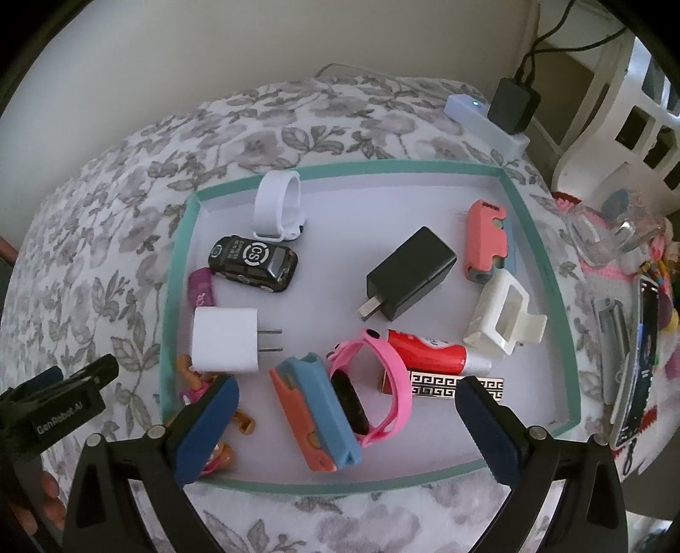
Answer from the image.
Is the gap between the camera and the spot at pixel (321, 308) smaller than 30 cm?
yes
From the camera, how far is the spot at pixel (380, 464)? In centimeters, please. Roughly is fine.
That's 14 cm.
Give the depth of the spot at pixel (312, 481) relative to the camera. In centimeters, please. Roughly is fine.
Around 14 cm.
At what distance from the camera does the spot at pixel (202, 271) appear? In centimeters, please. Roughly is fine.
19 cm from the camera.
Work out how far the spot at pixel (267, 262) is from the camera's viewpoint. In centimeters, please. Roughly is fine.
Looks like 16 cm.
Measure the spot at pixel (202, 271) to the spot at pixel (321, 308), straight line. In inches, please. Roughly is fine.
approx 4 in
